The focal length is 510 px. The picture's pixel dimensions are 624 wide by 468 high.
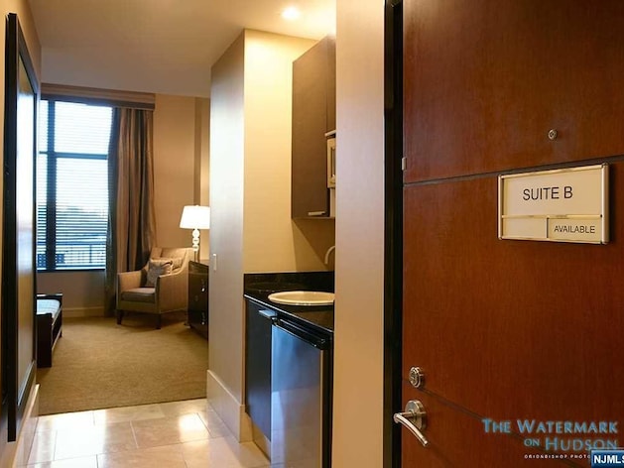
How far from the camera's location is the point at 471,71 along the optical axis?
1003 millimetres

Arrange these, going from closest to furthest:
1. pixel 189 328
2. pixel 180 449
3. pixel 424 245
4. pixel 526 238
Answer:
1. pixel 526 238
2. pixel 424 245
3. pixel 180 449
4. pixel 189 328

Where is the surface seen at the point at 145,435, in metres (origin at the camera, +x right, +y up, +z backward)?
(-1.06, -1.28, -3.20)

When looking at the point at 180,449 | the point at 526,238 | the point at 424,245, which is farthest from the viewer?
the point at 180,449

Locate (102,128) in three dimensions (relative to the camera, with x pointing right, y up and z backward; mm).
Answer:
(-2953, 1491, -7130)

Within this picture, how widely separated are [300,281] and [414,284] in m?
2.12

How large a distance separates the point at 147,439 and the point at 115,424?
37 centimetres

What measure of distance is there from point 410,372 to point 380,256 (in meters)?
0.35

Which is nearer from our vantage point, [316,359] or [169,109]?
[316,359]

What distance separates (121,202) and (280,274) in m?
4.60

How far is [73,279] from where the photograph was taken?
7.03 metres

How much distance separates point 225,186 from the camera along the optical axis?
139 inches

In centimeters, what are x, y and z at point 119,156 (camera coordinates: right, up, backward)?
(-270, 109, -708)

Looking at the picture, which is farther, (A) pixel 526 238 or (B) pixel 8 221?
(B) pixel 8 221

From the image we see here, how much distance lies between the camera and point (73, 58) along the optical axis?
3.77m

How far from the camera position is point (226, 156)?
351 cm

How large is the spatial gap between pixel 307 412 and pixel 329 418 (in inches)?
6.3

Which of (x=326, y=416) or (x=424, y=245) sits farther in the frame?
(x=326, y=416)

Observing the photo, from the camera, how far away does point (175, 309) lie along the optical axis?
643cm

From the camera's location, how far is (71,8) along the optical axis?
2.85 metres

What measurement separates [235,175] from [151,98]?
4558 mm

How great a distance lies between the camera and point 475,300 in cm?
100

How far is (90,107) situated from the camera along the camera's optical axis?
277 inches
